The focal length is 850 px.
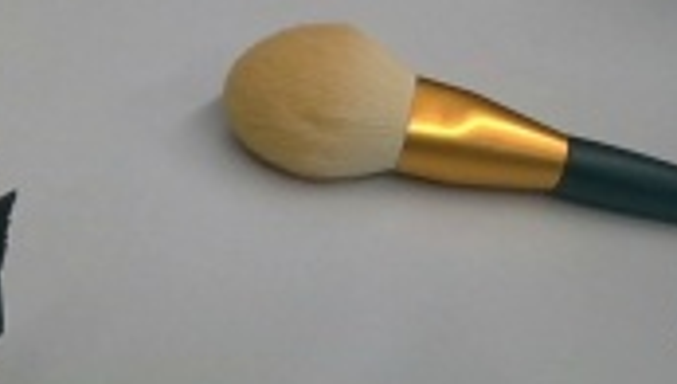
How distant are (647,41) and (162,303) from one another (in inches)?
8.78

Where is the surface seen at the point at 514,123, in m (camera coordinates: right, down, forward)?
(0.049, -0.020, 0.245)

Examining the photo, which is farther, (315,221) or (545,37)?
(545,37)

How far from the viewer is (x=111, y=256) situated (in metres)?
0.214

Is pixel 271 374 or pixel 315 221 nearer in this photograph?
pixel 271 374

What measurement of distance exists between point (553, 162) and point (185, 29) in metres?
0.133

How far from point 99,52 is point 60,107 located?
31 mm

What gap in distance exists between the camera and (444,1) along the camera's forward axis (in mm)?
333

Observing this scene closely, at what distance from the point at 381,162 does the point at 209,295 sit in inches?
2.47

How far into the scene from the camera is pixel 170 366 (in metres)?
0.194

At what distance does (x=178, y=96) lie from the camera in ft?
0.872

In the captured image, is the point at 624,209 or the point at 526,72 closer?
the point at 624,209

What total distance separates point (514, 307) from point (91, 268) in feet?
0.354

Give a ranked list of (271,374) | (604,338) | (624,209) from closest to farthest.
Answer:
(271,374), (604,338), (624,209)

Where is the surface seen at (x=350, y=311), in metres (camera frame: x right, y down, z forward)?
(0.002, 0.029, 0.214)

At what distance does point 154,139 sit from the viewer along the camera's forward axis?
24.9 cm

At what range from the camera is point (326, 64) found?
23.4 centimetres

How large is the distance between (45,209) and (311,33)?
3.52 inches

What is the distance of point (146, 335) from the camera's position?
198 millimetres

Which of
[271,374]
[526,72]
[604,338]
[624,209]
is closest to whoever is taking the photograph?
[271,374]

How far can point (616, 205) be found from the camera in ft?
0.819

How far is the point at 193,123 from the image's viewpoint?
256 millimetres

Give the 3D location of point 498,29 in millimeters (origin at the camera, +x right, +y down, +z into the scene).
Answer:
(60, -62, 324)
